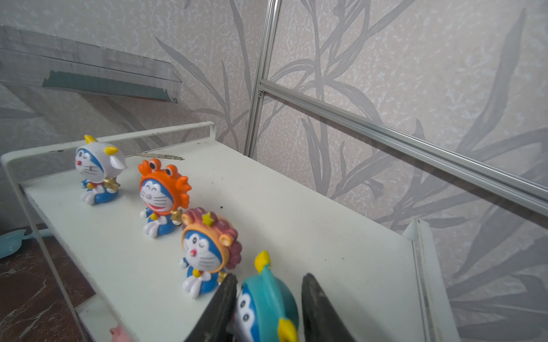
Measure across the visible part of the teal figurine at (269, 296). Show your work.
True size ≈ 2.2 cm
Opposite edges: (238, 296), (293, 296)
Apparent size = 293 - 238 = 55 px
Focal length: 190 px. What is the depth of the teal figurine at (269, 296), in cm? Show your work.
Depth = focal length × true size / apparent size = 190 × 2.2 / 55 = 7.6 cm
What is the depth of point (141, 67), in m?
0.513
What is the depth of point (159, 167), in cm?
12.8
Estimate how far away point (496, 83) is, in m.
0.299
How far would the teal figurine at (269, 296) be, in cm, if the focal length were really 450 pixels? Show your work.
Depth = focal length × true size / apparent size = 450 × 2.2 / 55 = 18.0 cm
